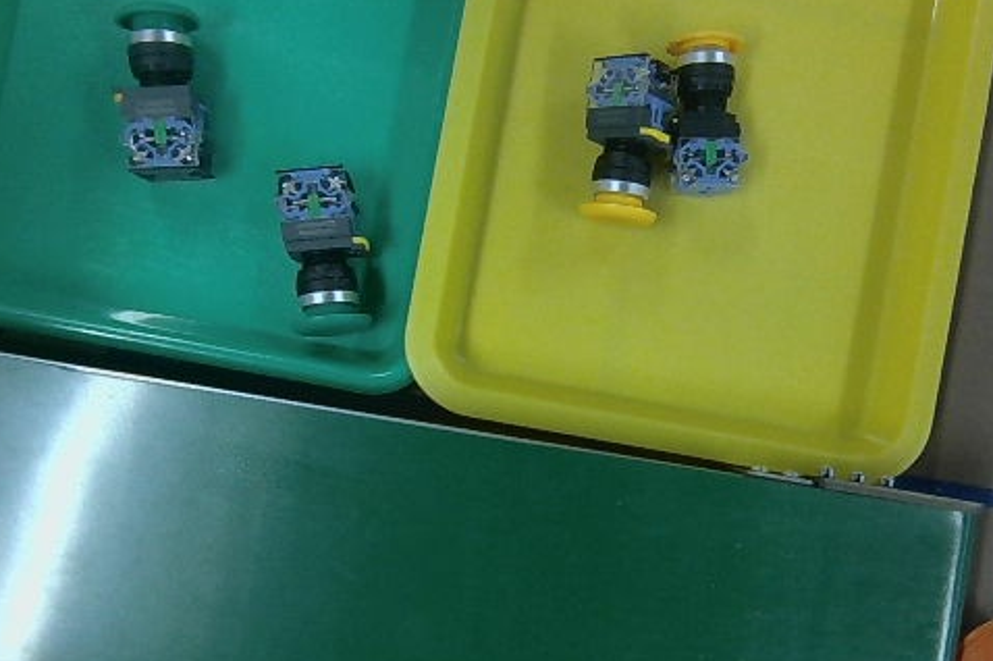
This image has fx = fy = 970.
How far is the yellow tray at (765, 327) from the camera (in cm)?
47.6
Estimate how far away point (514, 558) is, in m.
0.426
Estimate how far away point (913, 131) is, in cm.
50.4
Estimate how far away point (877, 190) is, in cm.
50.5
